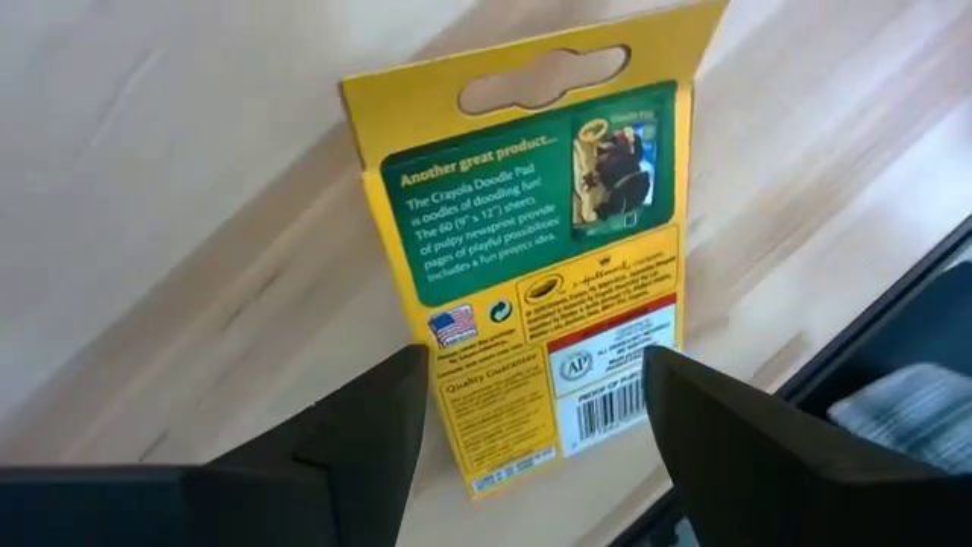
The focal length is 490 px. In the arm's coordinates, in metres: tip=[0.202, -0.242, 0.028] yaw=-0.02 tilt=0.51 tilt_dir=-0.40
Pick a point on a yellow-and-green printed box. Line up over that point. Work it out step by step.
Yellow-and-green printed box: pixel (523, 260)
Going straight down, the gripper lands at: (518, 344)
Gap right in the image ~ 0.001 m
Gap up in the image ~ 0.022 m
Image right, in the arm's axes = (cos(yaw), sin(yaw)) = (cos(-0.02), sin(-0.02)) = (1.000, -0.020)
Image up, in the arm's axes = (-sin(yaw), cos(yaw)) = (0.020, 1.000)
Move = gap right * image right + gap up * image up = 0.001 * (1.000, -0.020) + 0.022 * (0.020, 1.000) = (0.001, 0.022) m
Goal = tip + move = (0.202, -0.242) + (0.001, 0.022) = (0.203, -0.220) m
Distance to move = sqrt(0.001**2 + 0.022**2) = 0.022 m
Already lined up (within 0.02 m)? 0.022 >= 0.02, so no
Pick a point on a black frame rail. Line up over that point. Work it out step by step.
Black frame rail: pixel (867, 324)
Going straight down, the gripper lands at: (518, 344)
Gap right in the image ~ 0.167 m
Gap up in the image ~ -0.049 m (as if seen from straight overhead; perspective puts the point's pixel above the landing spot)
Image right, in the arm's axes = (cos(yaw), sin(yaw)) = (cos(-0.02), sin(-0.02)) = (1.000, -0.020)
Image up, in the arm's axes = (-sin(yaw), cos(yaw)) = (0.020, 1.000)
Move = gap right * image right + gap up * image up = 0.167 * (1.000, -0.020) + (-0.049) * (0.020, 1.000) = (0.166, -0.052) m
Goal = tip + move = (0.202, -0.242) + (0.166, -0.052) = (0.368, -0.294) m
Distance to move = sqrt(0.166**2 + (-0.052)**2) = 0.174 m
Already lined up (within 0.02 m)? 0.174 >= 0.02, so no
